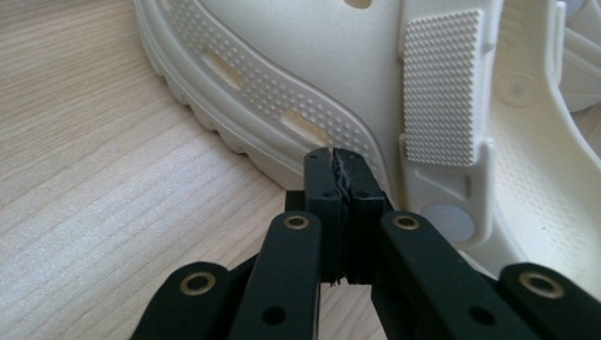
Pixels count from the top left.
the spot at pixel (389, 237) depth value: 0.07 m
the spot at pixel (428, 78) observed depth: 0.07 m
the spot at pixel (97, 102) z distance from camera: 0.12 m
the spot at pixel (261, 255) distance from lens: 0.06 m
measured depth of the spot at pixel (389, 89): 0.09 m
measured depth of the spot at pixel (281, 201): 0.14 m
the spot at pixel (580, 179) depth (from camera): 0.13 m
